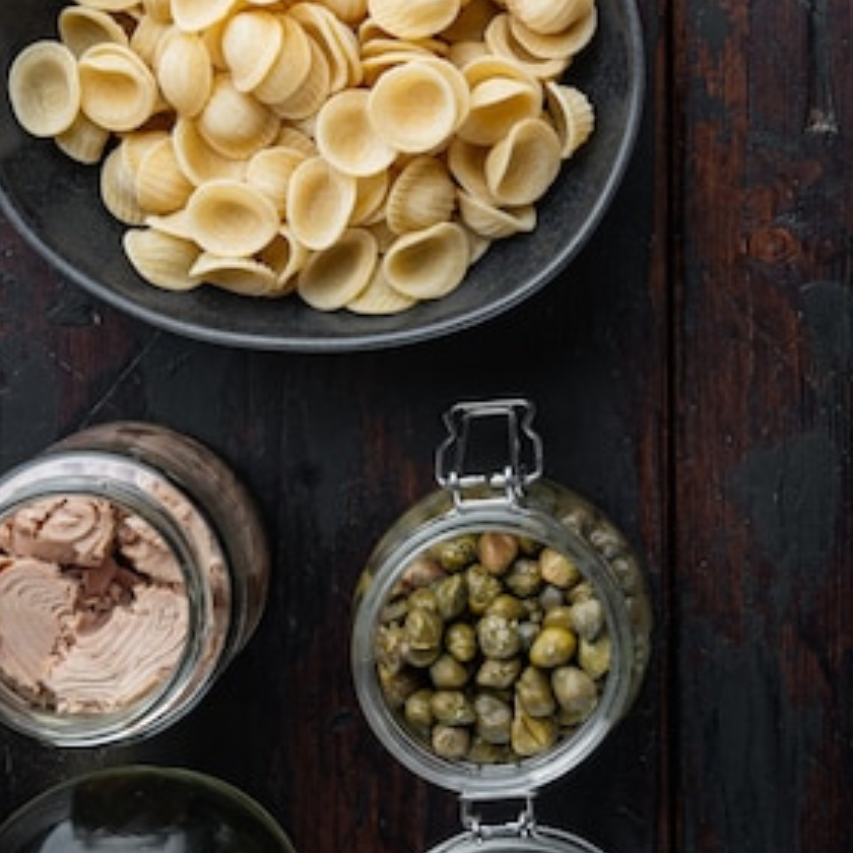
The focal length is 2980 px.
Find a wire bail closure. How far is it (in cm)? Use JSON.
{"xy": [513, 437], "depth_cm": 65.2}
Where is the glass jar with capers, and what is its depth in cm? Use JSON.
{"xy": [498, 622], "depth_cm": 63.5}
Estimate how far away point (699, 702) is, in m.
0.698
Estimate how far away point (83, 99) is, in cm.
66.5
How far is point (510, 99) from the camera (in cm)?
66.1
